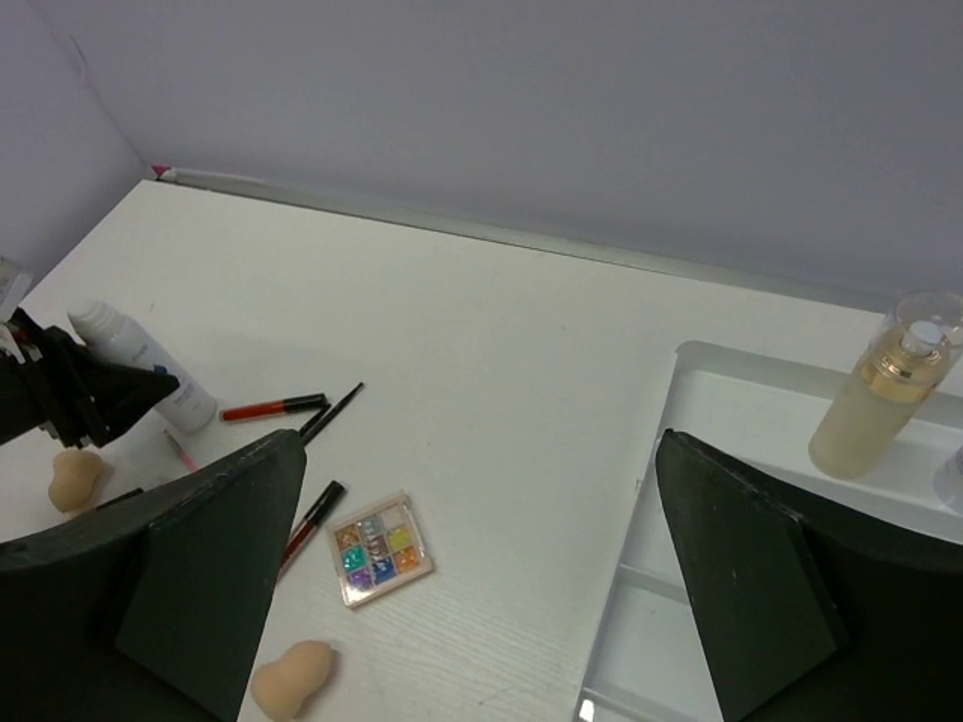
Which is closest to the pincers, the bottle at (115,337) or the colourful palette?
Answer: The colourful palette.
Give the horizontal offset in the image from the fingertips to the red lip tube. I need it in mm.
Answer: Left by 154 mm.
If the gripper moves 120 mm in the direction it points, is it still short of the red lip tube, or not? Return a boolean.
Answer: True
